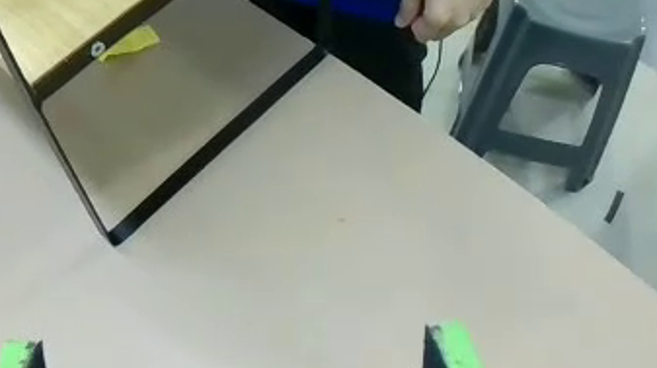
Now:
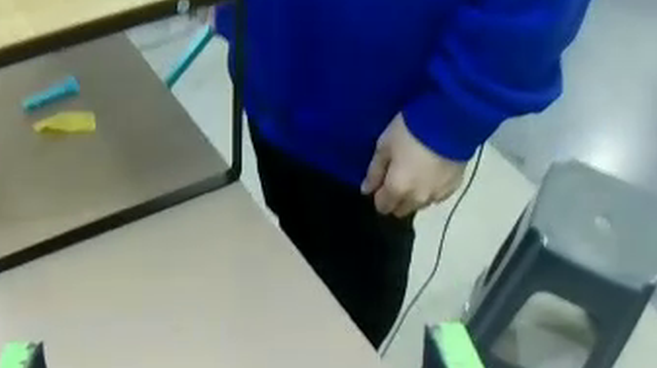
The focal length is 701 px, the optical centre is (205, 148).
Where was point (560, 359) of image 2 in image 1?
[558, 119]
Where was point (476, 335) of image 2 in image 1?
[483, 117]
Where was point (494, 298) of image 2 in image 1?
[491, 79]
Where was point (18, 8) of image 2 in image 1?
out of view
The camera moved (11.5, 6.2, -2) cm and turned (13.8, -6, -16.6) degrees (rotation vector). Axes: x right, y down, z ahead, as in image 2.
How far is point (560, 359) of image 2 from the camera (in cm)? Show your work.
Same point in image 1: (558, 119)
Lens distortion: too large to triangulate
Estimated depth: about 124.3 cm
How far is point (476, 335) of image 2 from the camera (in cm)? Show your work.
Same point in image 1: (483, 117)
Lens distortion: too large to triangulate
Estimated depth: about 119.7 cm
